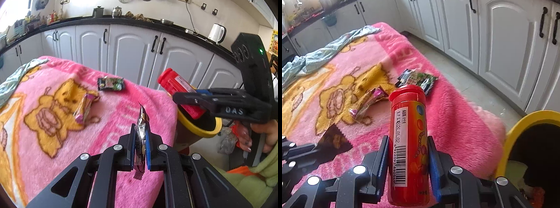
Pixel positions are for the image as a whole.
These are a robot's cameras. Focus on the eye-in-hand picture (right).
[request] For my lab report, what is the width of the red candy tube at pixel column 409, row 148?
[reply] approx. 0.027 metres
